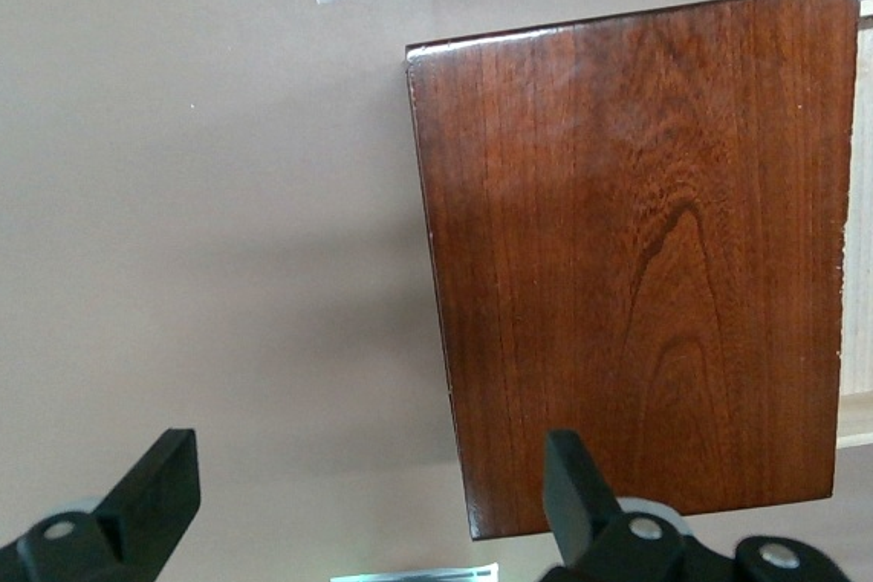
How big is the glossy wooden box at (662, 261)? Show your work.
Real size ~ 25.4 cm
Edges: (436, 291), (842, 238)
Size in the image = sqrt((842 - 436)**2 + (291 - 238)**2) = 409 px
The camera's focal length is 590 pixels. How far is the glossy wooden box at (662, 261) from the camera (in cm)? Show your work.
Depth = focal length * real size / size in the image = 590 * 25.4 / 409 = 36.6 cm
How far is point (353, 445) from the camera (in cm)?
64.3
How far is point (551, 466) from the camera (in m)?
0.14
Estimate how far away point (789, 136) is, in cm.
34.9
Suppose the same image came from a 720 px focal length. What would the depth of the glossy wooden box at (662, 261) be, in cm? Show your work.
Depth = focal length * real size / size in the image = 720 * 25.4 / 409 = 44.7 cm
